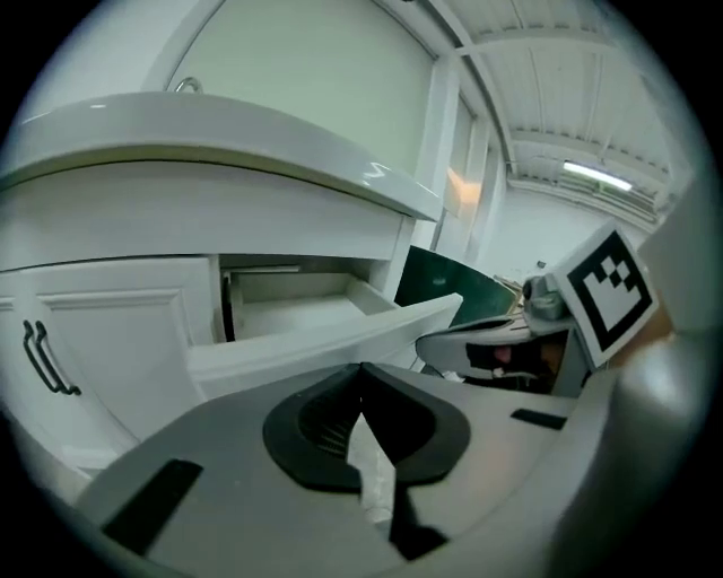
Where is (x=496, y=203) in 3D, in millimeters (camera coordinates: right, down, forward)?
(2183, -1322, 2119)

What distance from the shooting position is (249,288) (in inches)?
10.30

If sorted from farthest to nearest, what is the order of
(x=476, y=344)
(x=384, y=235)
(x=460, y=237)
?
(x=460, y=237), (x=384, y=235), (x=476, y=344)

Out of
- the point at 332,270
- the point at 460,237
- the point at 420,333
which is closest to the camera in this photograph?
the point at 420,333

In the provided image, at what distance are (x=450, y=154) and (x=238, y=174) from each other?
1.514m

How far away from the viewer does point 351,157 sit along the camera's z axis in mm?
155

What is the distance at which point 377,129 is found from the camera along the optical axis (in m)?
0.769

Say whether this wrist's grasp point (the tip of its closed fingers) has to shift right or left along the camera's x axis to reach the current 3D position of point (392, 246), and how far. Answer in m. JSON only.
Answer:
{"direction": "right", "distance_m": 0.054}

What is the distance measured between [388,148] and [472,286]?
0.972m

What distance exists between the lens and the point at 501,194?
7.219 ft

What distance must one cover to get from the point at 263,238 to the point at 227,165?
84mm

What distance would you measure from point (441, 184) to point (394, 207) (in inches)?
46.31

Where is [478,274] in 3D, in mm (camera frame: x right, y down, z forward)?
(308, -31, 388)

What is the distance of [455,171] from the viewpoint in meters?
1.419

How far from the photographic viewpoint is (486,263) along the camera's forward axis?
277.8 cm

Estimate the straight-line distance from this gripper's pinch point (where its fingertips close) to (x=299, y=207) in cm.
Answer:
17.7

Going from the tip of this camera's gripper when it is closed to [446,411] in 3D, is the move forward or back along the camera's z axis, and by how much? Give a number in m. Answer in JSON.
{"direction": "back", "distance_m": 0.056}

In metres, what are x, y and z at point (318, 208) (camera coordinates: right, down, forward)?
(-0.050, -0.095, 0.193)

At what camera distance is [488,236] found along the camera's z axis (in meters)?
2.303

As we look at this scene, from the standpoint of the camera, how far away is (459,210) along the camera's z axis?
1702 millimetres

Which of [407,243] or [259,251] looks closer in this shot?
[259,251]

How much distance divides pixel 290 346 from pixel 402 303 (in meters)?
0.451

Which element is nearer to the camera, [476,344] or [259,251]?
[476,344]

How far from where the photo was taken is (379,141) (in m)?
0.811

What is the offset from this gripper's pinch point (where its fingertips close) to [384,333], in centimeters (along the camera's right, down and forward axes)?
(1.2, -1.6, 2.2)

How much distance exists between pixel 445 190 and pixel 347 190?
1.691 meters
